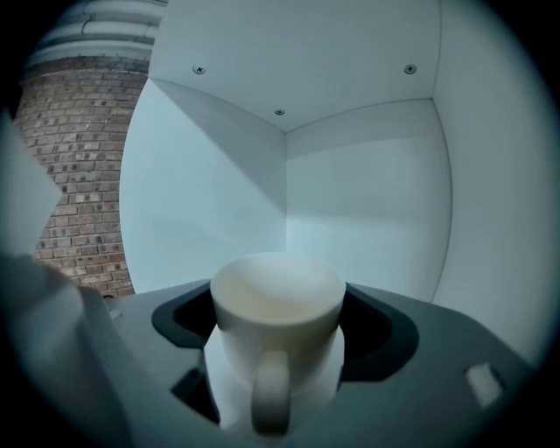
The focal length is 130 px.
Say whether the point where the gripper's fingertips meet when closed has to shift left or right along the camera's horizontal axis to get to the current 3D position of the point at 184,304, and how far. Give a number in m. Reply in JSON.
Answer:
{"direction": "left", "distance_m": 0.037}

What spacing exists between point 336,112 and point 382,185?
5.13 inches

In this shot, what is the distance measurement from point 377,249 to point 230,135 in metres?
0.25

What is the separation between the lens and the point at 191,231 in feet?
0.43

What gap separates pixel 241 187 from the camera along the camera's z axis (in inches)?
6.90

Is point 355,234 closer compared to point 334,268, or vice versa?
point 355,234

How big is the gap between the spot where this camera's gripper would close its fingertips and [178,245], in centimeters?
10.7

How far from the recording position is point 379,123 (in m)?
0.13

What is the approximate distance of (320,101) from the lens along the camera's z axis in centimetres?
14.2

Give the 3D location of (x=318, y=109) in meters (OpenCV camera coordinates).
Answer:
(0.058, -0.166, 0.160)

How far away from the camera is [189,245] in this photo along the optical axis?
131mm

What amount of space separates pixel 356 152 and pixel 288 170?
0.12 m

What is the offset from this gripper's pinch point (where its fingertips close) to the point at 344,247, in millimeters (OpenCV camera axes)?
(103, -13, 78)

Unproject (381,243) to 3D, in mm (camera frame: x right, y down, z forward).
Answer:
(136, 31, 150)

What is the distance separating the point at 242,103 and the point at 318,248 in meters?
0.25

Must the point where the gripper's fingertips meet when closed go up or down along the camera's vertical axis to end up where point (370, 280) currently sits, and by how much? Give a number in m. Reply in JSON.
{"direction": "down", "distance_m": 0.034}

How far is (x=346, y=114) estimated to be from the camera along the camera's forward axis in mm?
156

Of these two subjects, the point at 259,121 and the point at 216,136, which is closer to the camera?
the point at 216,136

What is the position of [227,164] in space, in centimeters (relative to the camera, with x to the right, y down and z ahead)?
(-6.8, -7.3, 15.7)

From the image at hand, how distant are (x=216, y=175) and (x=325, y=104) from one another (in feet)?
0.59

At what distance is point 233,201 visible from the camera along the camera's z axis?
0.554 feet

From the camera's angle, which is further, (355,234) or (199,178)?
(355,234)

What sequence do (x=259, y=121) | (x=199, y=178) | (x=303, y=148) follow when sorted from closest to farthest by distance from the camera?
(x=199, y=178) < (x=259, y=121) < (x=303, y=148)

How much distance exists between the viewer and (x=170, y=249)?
0.377 ft

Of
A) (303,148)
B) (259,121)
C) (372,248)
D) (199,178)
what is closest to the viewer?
(199,178)

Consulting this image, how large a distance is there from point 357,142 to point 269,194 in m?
0.16

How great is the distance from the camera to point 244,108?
0.518 feet
